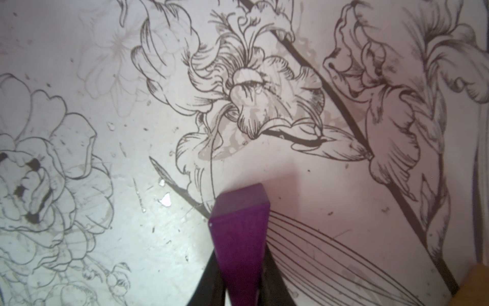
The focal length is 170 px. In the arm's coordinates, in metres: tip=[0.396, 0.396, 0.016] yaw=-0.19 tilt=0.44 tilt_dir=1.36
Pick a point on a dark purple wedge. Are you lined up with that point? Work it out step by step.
Dark purple wedge: at (240, 238)
Spot straight below the gripper: (241, 248)
Error right in the picture: about 0.000 m
Error up in the picture: about 0.017 m
Picture right, in the arm's axes = (cos(yaw), sin(yaw)) = (cos(-0.19), sin(-0.19)) = (0.982, -0.189)
Picture up, in the arm's axes = (-sin(yaw), cos(yaw)) = (0.189, 0.982)
Move = error right * picture right + error up * picture up = 0.000 * (0.982, -0.189) + 0.017 * (0.189, 0.982) = (0.003, 0.017) m
Target = tip + move = (0.396, 0.396) + (0.003, 0.017) = (0.399, 0.413) m
Length of the move = sqrt(0.003^2 + 0.017^2) = 0.017 m
Lined up (within 0.02 m)? 0.017 < 0.02, so yes
